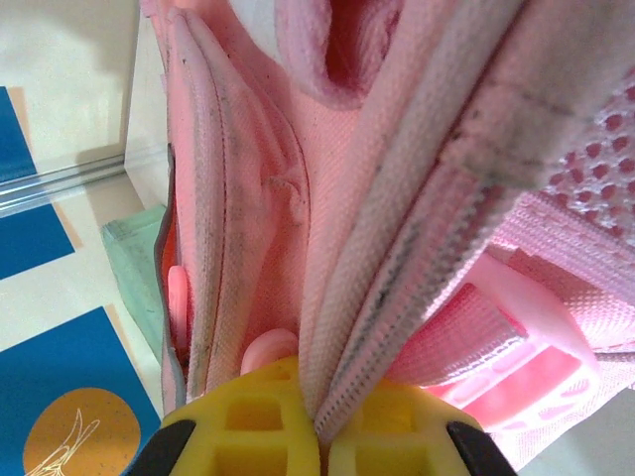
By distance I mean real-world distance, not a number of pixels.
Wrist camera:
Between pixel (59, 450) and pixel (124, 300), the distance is 245 mm.
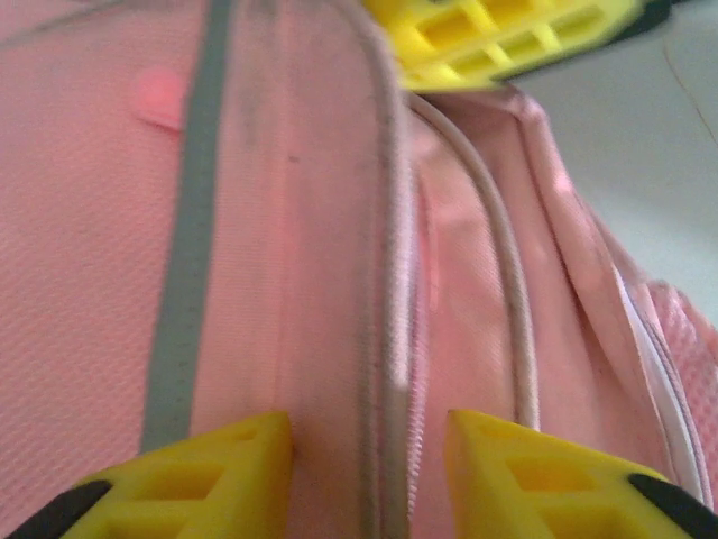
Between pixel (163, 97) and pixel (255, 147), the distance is 25 mm.
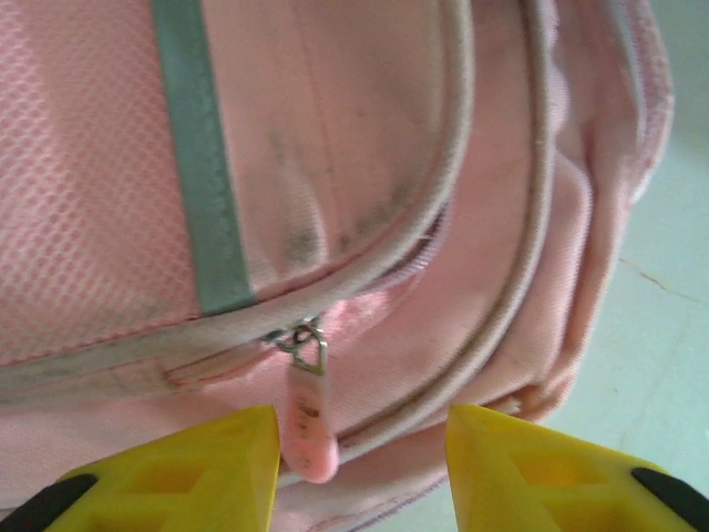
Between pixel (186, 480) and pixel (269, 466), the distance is 19 mm.
